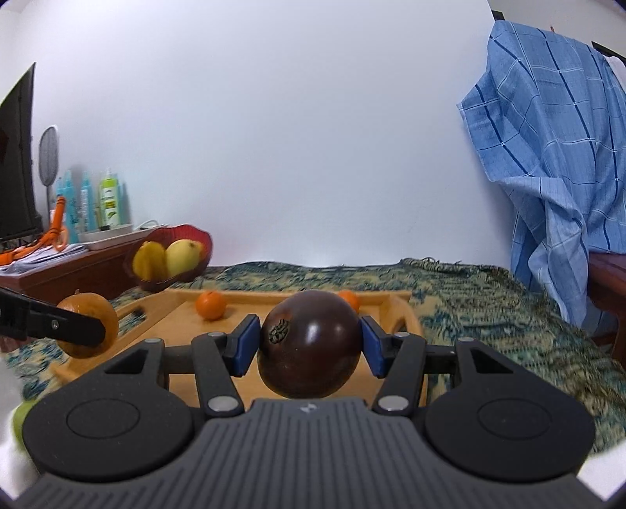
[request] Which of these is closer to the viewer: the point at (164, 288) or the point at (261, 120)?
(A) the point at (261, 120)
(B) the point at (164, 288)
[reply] B
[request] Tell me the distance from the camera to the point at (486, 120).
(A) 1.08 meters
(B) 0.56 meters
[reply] B
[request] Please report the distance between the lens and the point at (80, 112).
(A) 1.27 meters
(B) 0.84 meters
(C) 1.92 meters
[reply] B
